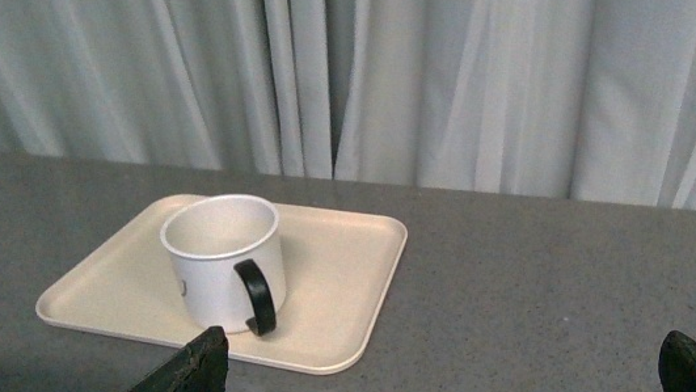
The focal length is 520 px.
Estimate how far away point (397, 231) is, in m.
0.57
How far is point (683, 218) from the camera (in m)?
0.60
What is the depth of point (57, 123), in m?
0.76
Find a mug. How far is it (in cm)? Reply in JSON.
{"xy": [222, 241], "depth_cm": 45.9}
